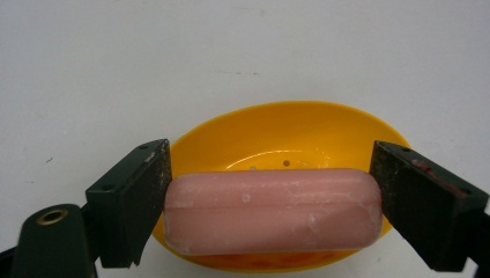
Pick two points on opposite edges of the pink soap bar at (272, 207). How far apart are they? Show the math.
Real size ≈ 2.4 cm
Edges: (271, 170), (274, 252)
Apparent size = sqrt((274 - 271)^2 + (252 - 170)^2) = 82 px
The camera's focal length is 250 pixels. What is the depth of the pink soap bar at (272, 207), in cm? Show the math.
Depth = focal length * real size / apparent size = 250 * 2.4 / 82 = 7.3 cm
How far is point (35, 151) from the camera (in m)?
0.172
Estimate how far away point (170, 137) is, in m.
0.179
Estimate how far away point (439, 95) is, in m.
0.203
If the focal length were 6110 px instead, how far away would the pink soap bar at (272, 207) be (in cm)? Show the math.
Depth = focal length * real size / apparent size = 6110 * 2.4 / 82 = 178.8 cm
